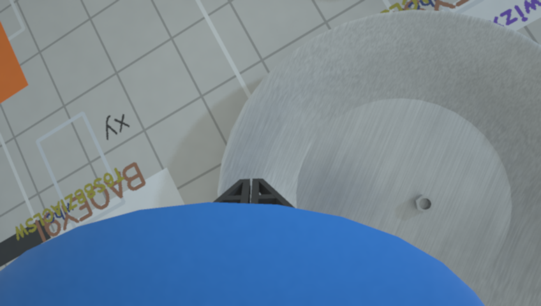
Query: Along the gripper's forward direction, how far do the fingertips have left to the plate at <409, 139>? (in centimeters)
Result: 8.8 cm
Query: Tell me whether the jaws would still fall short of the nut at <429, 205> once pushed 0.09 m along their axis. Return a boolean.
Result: False
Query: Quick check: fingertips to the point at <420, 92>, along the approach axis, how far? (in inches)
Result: 3.9 in
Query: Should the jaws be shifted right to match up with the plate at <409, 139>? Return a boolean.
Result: True
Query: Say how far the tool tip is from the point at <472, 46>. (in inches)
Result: 6.3 in
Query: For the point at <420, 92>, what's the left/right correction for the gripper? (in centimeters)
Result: 10.3 cm to the right
